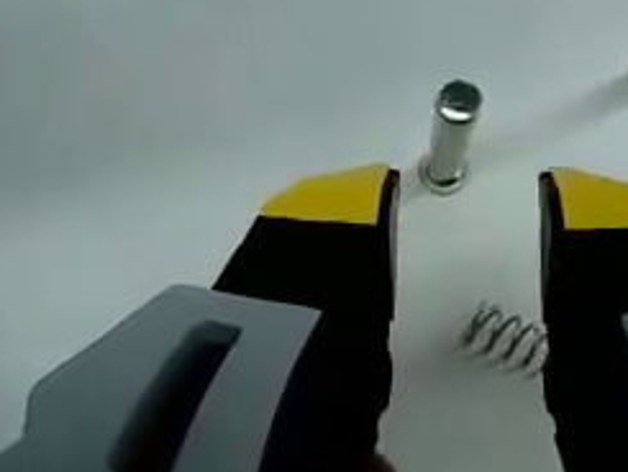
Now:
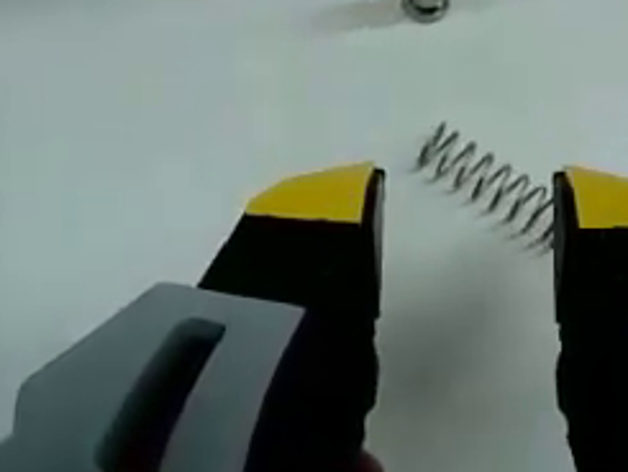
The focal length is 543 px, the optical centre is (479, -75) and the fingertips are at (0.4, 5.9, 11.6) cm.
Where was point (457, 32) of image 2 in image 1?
[480, 197]
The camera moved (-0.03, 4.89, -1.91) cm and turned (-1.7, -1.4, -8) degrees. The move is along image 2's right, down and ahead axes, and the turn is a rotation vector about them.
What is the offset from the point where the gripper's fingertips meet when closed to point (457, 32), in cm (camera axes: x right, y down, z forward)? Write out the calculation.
In image 1: (480, 197)
Lens distortion: too large to triangulate
Estimated depth ≈ 19.0 cm
Right of the camera = (x − centre x) × depth ÷ focal length = (457 − 479) × 19.0 ÷ 543 = -0.8 cm
Down from the camera = (y − centre y) × depth ÷ focal length = (32 − (-75)) × 19.0 ÷ 543 = 3.7 cm
From the fingertips = (right, down, depth) − fingertips = (-0.8, 3.7, 19.0) − (0.4, 5.9, 11.6) = (-1.2, -2.2, 7.4) cm
Between the fingers? no
